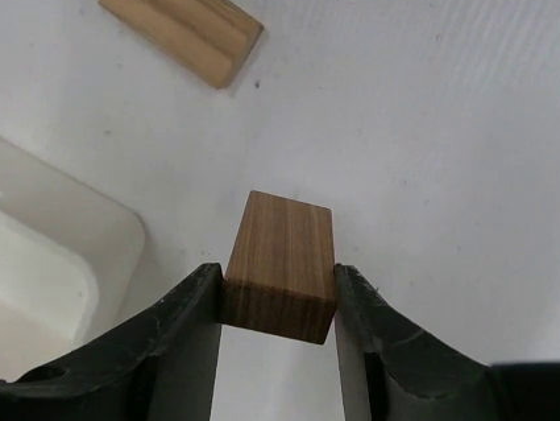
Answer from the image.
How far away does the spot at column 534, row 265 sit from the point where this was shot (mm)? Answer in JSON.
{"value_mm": 210}
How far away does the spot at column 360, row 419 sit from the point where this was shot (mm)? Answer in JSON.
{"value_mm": 86}
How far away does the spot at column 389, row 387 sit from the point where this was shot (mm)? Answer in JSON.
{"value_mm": 65}
